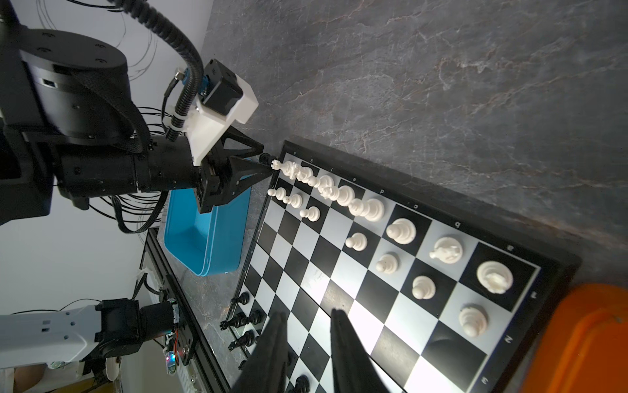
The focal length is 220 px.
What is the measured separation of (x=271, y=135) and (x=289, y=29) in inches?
6.19

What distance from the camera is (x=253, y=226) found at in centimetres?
35.4

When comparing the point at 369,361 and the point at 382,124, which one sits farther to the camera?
the point at 382,124

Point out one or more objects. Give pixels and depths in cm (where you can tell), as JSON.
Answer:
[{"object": "blue tray", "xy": [204, 238]}, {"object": "board", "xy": [390, 296], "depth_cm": 19.1}]

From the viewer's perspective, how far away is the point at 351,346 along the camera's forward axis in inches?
2.76

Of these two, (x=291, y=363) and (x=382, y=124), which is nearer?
(x=382, y=124)

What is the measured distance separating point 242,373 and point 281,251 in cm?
22.2

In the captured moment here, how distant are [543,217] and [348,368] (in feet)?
0.574

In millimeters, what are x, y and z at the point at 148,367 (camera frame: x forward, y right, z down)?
(572, -415, 420)

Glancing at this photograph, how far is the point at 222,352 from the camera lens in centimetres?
37.2

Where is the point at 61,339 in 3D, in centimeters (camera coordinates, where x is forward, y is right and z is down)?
(31.9, -35.8, 19.7)

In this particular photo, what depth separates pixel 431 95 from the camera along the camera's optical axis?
0.201 meters

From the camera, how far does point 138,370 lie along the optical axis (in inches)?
24.19

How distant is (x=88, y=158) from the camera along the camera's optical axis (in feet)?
0.607

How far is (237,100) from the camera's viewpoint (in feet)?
0.649

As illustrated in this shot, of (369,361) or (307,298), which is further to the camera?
(307,298)

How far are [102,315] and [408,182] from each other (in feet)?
1.724

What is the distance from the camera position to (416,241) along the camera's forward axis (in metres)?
0.182
